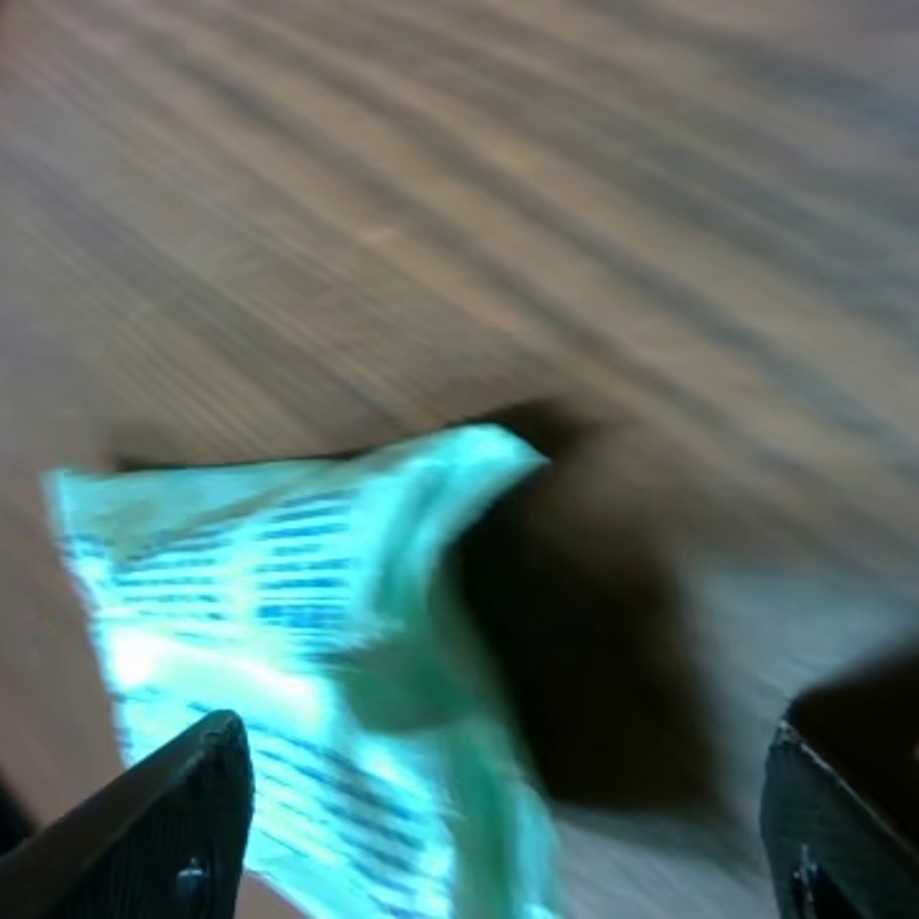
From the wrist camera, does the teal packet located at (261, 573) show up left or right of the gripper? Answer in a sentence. From the hand's current position, the teal packet located at (261, 573) is to the left.
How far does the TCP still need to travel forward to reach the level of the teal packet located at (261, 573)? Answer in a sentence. In the gripper's forward direction, the gap from the tips to the teal packet located at (261, 573) measures 1.9 cm.
